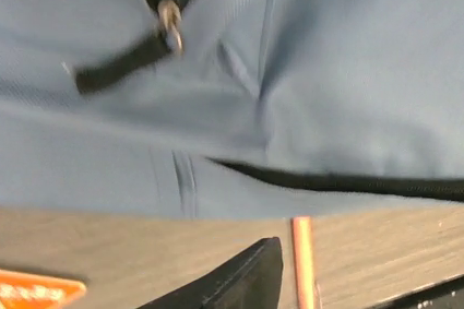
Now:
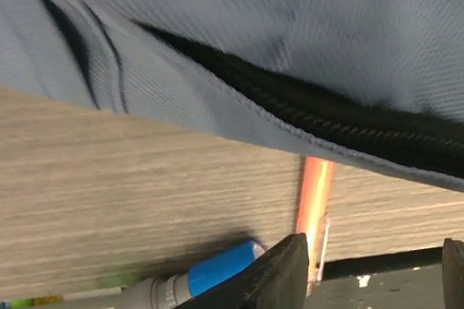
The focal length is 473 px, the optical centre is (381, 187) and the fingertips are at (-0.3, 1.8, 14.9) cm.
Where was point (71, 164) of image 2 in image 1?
[155, 276]
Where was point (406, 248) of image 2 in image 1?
[379, 300]
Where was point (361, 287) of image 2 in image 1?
out of view
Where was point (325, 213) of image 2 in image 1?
[316, 280]
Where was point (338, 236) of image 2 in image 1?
[329, 298]
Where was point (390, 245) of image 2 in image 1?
[367, 299]
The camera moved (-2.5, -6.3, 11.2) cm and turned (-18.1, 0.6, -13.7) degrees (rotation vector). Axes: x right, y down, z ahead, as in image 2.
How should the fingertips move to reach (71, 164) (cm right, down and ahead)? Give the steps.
Same point in image 1: (155, 276)
Lens distortion: small
Without the rotation = (155, 276) rotated by (18.1, -0.6, 13.7) degrees = (150, 69)
Parallax in y = 69 - 164 = -95 px
Pixels from centre = 69 - 187 = -118 px
Depth = (focal length * move down - pixels from centre * move ahead) / parallax = (473 * (-6.3) - (-118) * 11.2) / (-95) = (-2979.9 - (-1321.6)) / (-95) = -1658.3 / (-95) = 17.5 cm
Right of the camera = (x - centre x) * depth / focal length = (71 - 381) * 17.5 / 473 = -11.5 cm
Down from the camera = (y - centre y) * depth / focal length = (164 - 187) * 17.5 / 473 = -0.9 cm
Offset = (right, down, depth) - fingertips = (-11.5, -0.9, 17.5) - (-0.3, 1.8, 14.9) = (-11.2, -2.7, 2.6) cm
Between the fingers? no
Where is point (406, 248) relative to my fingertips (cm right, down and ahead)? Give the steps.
Same point in image 1: (379, 300)
Lens distortion: small
Without the rotation = (379, 300) rotated by (18.1, -0.6, 13.7) degrees = (366, 146)
Parallax in y = 146 - 248 = -102 px
Pixels from centre = 146 - 187 = -41 px
Depth = (focal length * move down - pixels from centre * move ahead) / parallax = (473 * (-6.3) - (-41) * 11.2) / (-102) = (-2979.9 - (-459.2)) / (-102) = -2520.7 / (-102) = 24.7 cm
Right of the camera = (x - centre x) * depth / focal length = (406 - 381) * 24.7 / 473 = 1.3 cm
Down from the camera = (y - centre y) * depth / focal length = (248 - 187) * 24.7 / 473 = 3.2 cm
Offset = (right, down, depth) - fingertips = (1.3, 3.2, 24.7) - (-0.3, 1.8, 14.9) = (1.6, 1.4, 9.8) cm
Between the fingers? no
